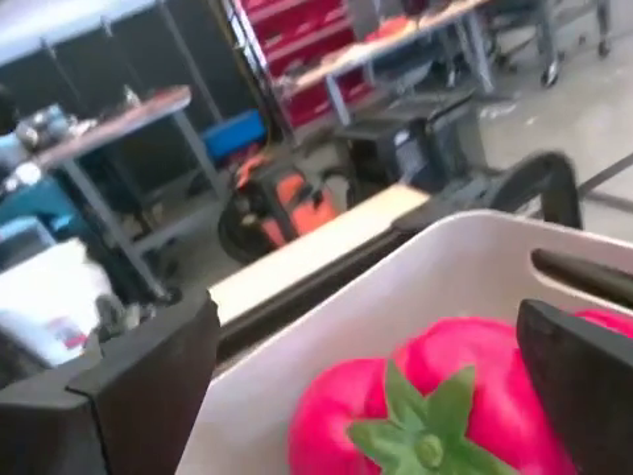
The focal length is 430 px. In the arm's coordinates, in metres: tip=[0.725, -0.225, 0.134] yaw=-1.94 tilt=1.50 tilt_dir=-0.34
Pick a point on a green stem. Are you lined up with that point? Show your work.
Green stem: pixel (438, 396)
Spot straight below the gripper: (414, 388)
Gap right in the picture ≈ 0.005 m
Gap up in the picture ≈ -0.005 m
Picture right, in the arm's axes = (cos(yaw), sin(yaw)) = (cos(-1.94), sin(-1.94)) = (-0.361, -0.933)
Picture up, in the arm's axes = (-sin(yaw), cos(yaw)) = (0.933, -0.361)
Move = gap right · picture right + gap up · picture up = 0.005 · (-0.361, -0.933) + (-0.005) · (0.933, -0.361) = (-0.006, -0.003) m
New position = tip + move = (0.725, -0.225) + (-0.006, -0.003) = (0.719, -0.228) m
Length of the move = √((-0.006)² + (-0.003)²) = 0.007 m
Lined up (within 0.02 m)? 0.007 < 0.02, so yes
